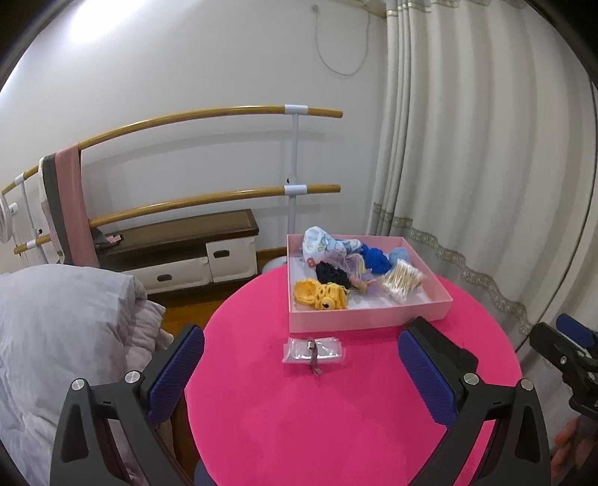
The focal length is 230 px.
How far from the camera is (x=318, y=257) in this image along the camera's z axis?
1.569 feet

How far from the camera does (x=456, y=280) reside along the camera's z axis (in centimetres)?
120.7

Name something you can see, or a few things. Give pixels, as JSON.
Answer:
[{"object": "white wall", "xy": [111, 33]}]
